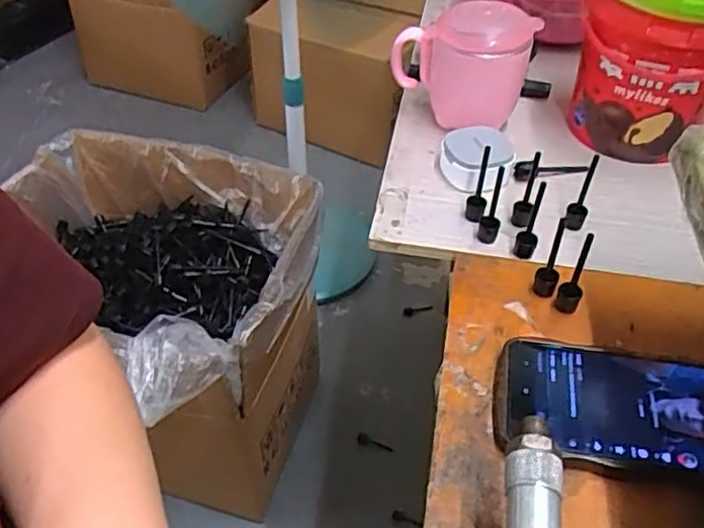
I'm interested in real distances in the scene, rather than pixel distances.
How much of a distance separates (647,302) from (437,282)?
0.985 meters

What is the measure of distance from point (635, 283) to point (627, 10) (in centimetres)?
19.9

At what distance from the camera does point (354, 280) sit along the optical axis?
1465 mm

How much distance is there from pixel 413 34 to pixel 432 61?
0.027m

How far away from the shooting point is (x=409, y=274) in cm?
143.5

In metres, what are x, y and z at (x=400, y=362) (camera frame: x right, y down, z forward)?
(0.092, 0.189, 1.271)

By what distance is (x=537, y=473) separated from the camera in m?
0.276

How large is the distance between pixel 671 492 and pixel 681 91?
0.301m

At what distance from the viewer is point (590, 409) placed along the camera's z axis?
1.212 ft

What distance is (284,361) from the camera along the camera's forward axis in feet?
3.112

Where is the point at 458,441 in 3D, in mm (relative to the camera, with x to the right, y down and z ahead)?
(59, 99, 369)

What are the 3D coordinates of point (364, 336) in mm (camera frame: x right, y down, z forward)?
(25, 145, 1327)

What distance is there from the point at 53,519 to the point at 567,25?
608 mm

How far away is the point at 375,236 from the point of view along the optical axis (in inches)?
19.43

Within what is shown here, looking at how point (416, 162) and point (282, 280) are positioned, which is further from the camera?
point (282, 280)

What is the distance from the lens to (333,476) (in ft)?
3.695

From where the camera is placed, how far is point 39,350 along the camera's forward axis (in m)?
0.281

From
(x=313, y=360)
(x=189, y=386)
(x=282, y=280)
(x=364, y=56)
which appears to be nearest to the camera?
(x=189, y=386)

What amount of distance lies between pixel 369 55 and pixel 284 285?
84.2cm

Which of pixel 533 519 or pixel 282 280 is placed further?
pixel 282 280

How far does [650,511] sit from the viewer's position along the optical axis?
340 mm

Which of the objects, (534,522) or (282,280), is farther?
(282,280)

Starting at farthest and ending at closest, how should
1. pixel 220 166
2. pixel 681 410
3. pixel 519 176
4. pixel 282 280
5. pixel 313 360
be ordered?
pixel 313 360 → pixel 220 166 → pixel 282 280 → pixel 519 176 → pixel 681 410
